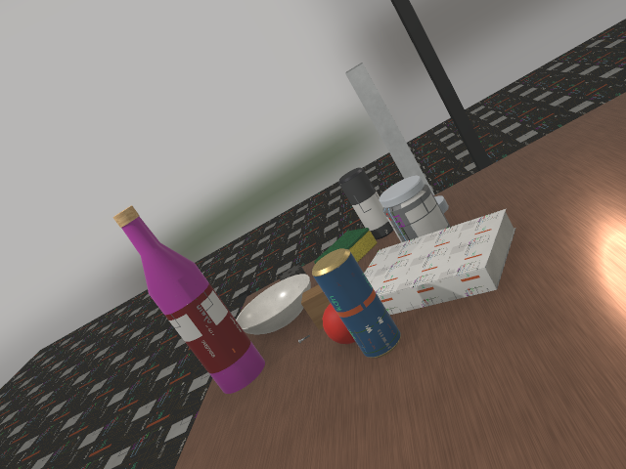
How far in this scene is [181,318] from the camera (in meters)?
0.770

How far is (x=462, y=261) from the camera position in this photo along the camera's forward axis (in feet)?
2.257

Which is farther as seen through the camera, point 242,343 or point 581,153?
point 581,153

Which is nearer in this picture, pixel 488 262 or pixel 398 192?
pixel 488 262

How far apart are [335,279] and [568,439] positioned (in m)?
0.296

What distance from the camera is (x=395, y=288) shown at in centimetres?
72.7

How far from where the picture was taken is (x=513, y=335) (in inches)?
21.86

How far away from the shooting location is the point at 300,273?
3.505 ft

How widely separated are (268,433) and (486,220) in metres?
0.404

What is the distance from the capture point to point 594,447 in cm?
39.0

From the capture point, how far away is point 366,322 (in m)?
0.645

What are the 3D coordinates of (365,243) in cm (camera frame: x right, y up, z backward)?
(9.6, -1.7, -100.4)

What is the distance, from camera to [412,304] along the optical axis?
71.8 centimetres

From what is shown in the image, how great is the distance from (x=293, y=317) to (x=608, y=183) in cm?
50.8

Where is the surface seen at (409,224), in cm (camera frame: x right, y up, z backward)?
(15.1, 1.6, -85.0)

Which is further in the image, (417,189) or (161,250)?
(417,189)

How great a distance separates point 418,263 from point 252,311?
358 mm

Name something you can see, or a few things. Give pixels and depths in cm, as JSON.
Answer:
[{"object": "book", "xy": [442, 264], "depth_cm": 71.2}, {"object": "can", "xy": [366, 202], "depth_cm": 100.6}, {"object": "jar", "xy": [412, 209], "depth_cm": 84.0}, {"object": "bottle", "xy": [194, 309], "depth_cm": 76.8}]
